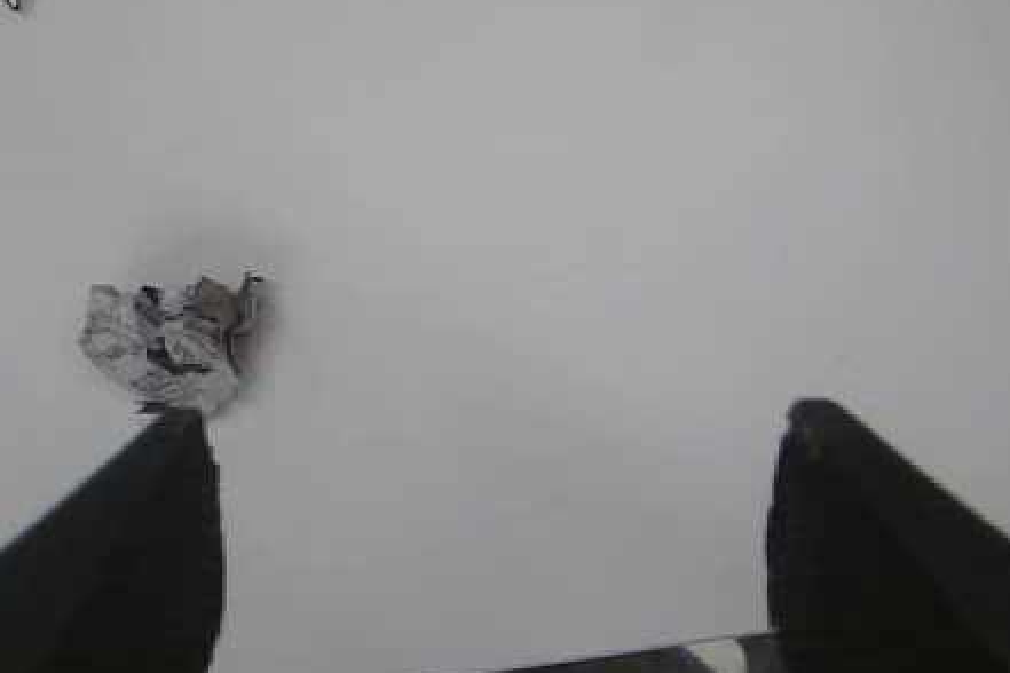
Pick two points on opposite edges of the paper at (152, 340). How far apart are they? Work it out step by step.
Actual size ≈ 4.7 cm
Endpoints: (81, 335), (250, 347)
Size in the image = √((250 − 81)² + (347 − 335)²) = 169 px
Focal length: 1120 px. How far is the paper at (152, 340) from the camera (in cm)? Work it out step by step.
Distance from the camera = focal length × actual size / size in the image = 1120 × 4.7 / 169 = 31.1 cm
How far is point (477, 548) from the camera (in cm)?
32.6
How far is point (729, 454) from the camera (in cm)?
33.1
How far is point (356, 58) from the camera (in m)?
0.36
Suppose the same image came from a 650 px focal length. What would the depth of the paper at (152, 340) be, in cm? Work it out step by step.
Distance from the camera = focal length × actual size / size in the image = 650 × 4.7 / 169 = 18.1 cm
